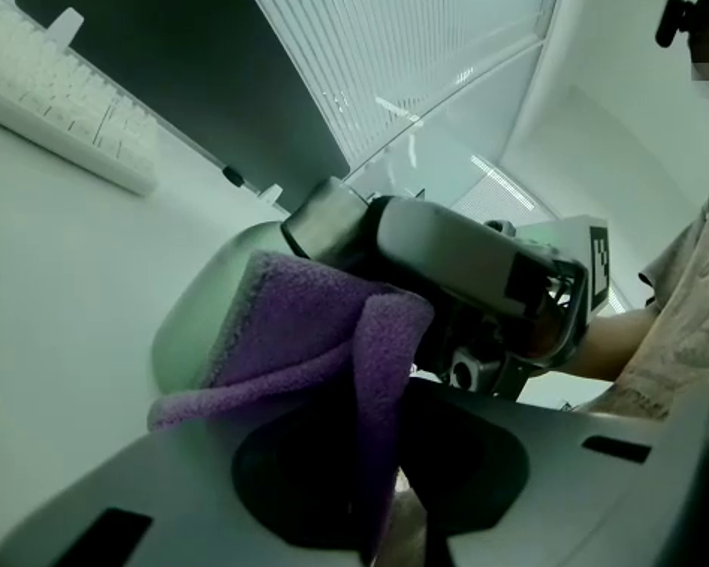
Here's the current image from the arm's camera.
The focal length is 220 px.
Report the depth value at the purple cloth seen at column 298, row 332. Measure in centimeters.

~10 centimeters

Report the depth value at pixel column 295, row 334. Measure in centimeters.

~10 centimeters

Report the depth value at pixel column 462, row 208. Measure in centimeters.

~181 centimeters

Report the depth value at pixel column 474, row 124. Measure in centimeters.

~93 centimeters

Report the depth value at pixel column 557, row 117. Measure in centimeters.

~105 centimeters

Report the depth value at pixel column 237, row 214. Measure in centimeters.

~35 centimeters

